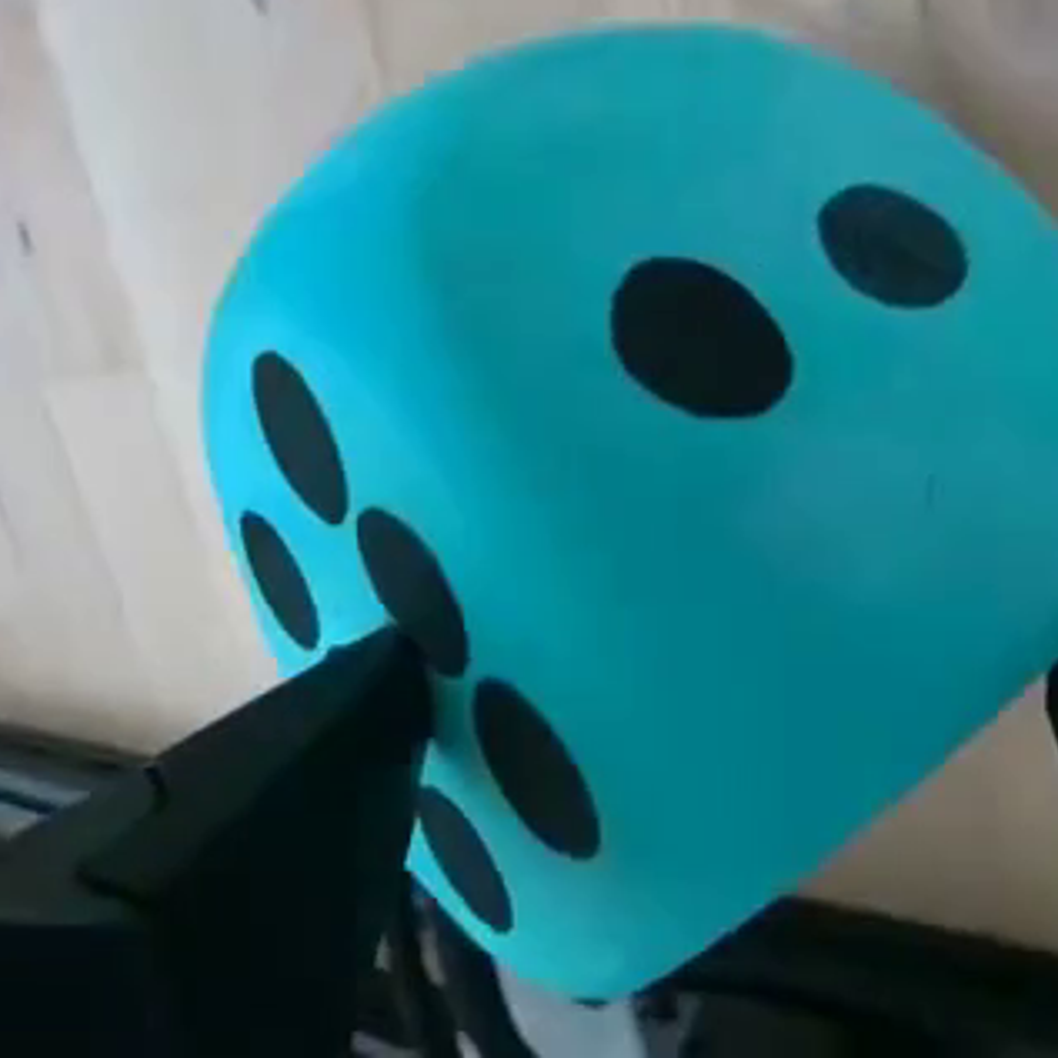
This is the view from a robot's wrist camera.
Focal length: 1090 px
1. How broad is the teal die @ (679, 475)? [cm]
approx. 6.8 centimeters
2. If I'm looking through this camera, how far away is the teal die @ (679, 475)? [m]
approx. 0.080 meters
